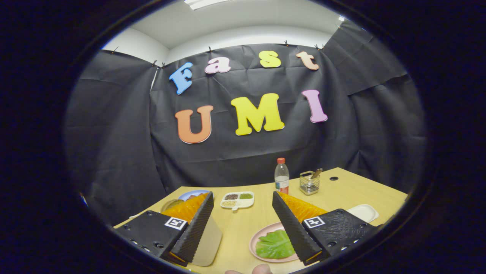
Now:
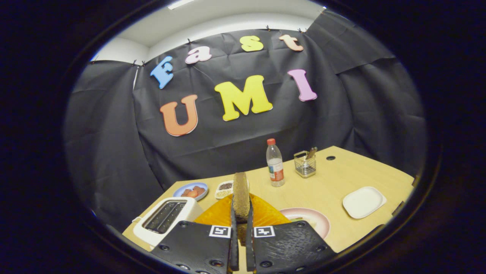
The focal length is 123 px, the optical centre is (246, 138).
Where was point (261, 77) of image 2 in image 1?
[276, 96]
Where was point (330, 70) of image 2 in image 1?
[343, 91]
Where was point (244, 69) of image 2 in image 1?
[261, 85]
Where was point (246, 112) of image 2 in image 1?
[258, 129]
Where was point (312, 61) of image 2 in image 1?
[326, 81]
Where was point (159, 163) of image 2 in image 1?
[167, 167]
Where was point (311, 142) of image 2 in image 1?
[317, 163]
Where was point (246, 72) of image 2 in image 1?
[262, 88]
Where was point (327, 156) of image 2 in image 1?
[330, 177]
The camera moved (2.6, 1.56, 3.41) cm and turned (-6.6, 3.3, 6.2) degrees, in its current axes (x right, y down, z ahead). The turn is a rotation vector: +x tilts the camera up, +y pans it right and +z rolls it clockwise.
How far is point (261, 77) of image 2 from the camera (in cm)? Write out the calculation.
Same point in image 1: (276, 96)
Lens distortion: too large to triangulate
Estimated depth ≈ 78.3 cm
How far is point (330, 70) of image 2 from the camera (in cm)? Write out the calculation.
Same point in image 1: (343, 91)
Lens distortion: too large to triangulate
Estimated depth ≈ 70.4 cm
